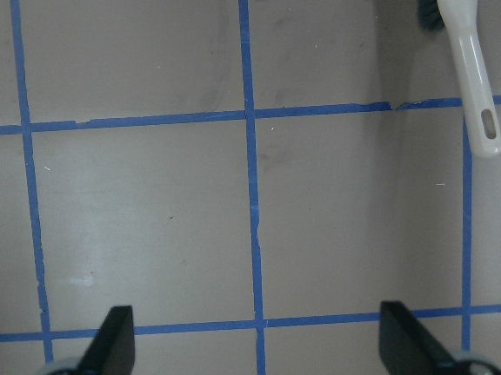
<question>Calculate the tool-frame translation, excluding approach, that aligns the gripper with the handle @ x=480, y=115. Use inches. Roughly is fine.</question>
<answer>The sideways and vertical offset from the gripper's axis to the handle @ x=480, y=115 is 8 in right and 3 in up.</answer>
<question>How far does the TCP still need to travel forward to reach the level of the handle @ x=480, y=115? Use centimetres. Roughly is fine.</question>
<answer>Depth-wise, along the approach, the handle @ x=480, y=115 lies in front of the fingers by 21 cm.</answer>
